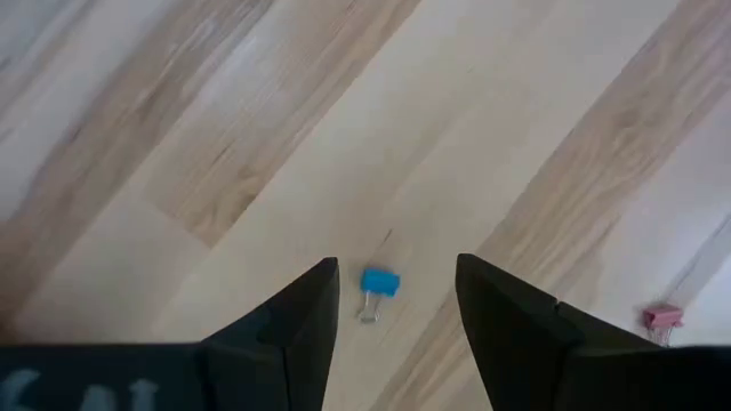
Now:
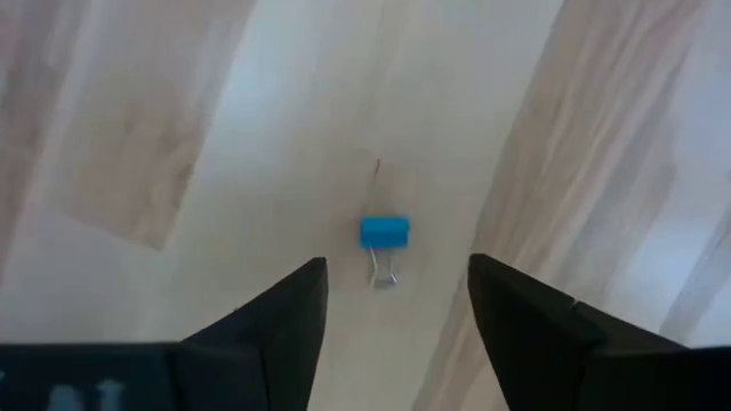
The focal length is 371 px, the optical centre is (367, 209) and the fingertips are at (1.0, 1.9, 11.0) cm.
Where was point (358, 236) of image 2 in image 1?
[359, 280]
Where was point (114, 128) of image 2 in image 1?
[211, 150]
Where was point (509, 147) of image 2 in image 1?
[485, 246]
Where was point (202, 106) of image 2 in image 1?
[277, 155]
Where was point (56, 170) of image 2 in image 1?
[158, 166]
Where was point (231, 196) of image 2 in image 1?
[275, 225]
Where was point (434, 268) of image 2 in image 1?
[408, 318]
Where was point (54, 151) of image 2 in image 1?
[163, 152]
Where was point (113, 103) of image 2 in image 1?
[217, 132]
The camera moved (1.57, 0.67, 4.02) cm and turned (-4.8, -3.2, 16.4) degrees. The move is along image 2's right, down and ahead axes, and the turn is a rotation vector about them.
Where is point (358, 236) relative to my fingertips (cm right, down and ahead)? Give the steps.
Same point in image 1: (359, 280)
Lens distortion: small
Without the rotation = (359, 280) rotated by (4.8, 3.2, -16.4) degrees = (395, 245)
Disparity in x = 395 - 358 = 37 px
Pixels from centre = 395 - 367 = 28 px
Depth = (focal length * move right - pixels from centre * move ahead) / disparity = (371 * 1.57 - 28 * 4.02) / 37 = (582.47 - 112.56) / 37 = 469.91 / 37 = 12.7 cm
Right of the camera = (x - centre x) * depth / focal length = (358 - 367) * 12.7 / 371 = -0.3 cm
Down from the camera = (y - centre y) * depth / focal length = (236 - 209) * 12.7 / 371 = 0.9 cm
From the fingertips = (right, down, depth) - fingertips = (-0.3, 0.9, 12.7) - (1.0, 1.9, 11.0) = (-1.3, -1.0, 1.7) cm
Would the fingertips close on that exact spot? no
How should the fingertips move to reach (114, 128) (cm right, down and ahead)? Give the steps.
Same point in image 1: (211, 150)
Lens distortion: small
Without the rotation = (211, 150) rotated by (4.8, 3.2, -16.4) degrees = (218, 163)
Disparity in x = 218 - 114 = 104 px
Pixels from centre = 218 - 367 = -149 px
Depth = (focal length * move right - pixels from centre * move ahead) / disparity = (371 * 1.57 - (-149) * 4.02) / 104 = (582.47 - (-598.98)) / 104 = 1181.45 / 104 = 11.4 cm
Right of the camera = (x - centre x) * depth / focal length = (114 - 367) * 11.4 / 371 = -7.8 cm
Down from the camera = (y - centre y) * depth / focal length = (128 - 209) * 11.4 / 371 = -2.5 cm
From the fingertips = (right, down, depth) - fingertips = (-7.8, -2.5, 11.4) - (1.0, 1.9, 11.0) = (-8.8, -4.4, 0.4) cm
Would the fingertips close on that exact spot? no
